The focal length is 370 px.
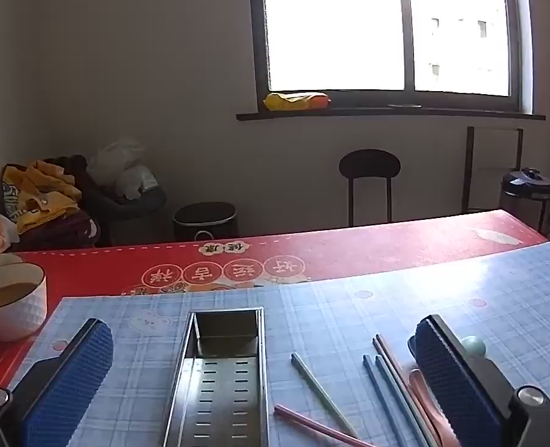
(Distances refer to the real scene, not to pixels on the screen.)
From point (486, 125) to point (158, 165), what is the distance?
4.817 ft

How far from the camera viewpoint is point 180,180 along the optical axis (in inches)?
55.73

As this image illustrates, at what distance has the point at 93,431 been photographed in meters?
0.312

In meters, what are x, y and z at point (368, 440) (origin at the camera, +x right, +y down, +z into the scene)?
(0.091, 0.207, 0.307)

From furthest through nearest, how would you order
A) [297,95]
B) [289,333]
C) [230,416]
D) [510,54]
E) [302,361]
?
[510,54] → [297,95] → [289,333] → [302,361] → [230,416]

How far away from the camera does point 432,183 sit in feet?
5.137

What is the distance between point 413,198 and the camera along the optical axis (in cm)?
157.4

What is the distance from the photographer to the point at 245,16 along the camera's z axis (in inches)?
49.55

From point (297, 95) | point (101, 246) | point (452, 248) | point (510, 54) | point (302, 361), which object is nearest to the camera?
point (302, 361)

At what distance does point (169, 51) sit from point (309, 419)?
132.3 centimetres

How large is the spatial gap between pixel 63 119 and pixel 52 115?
0.180 ft

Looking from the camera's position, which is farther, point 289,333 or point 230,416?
point 289,333

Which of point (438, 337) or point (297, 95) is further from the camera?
point (297, 95)

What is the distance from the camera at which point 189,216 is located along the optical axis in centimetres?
131.7

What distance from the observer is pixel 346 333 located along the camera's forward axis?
47.0 cm

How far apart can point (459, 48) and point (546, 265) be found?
1387 mm

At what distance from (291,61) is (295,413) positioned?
141.7 centimetres

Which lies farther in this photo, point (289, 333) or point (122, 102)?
point (122, 102)

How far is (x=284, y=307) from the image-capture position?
539 mm

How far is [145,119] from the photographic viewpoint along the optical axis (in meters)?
1.326

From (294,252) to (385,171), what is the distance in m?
0.850

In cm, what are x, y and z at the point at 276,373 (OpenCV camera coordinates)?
(0.3, 17.3, 40.7)

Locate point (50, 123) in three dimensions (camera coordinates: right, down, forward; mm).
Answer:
(-891, -394, 1260)
